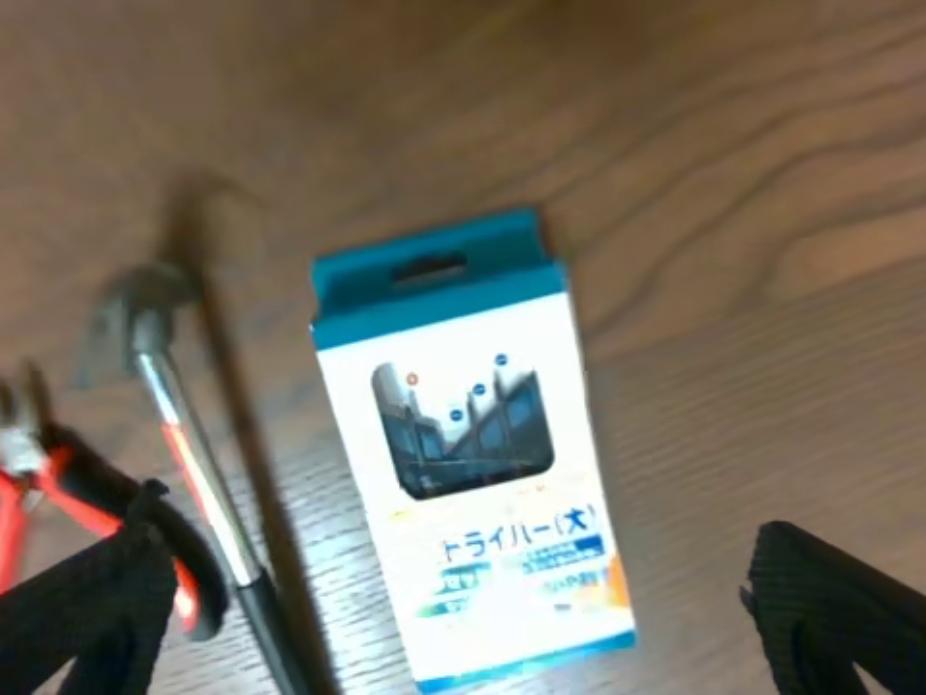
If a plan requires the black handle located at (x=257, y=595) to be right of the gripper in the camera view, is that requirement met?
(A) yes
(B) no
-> B
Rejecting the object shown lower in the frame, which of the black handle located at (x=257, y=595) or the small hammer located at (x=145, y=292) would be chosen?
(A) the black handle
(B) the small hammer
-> B
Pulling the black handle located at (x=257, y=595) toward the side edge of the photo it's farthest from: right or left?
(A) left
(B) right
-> B
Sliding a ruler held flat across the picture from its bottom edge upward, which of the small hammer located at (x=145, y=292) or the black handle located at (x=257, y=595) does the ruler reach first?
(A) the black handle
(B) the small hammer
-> A
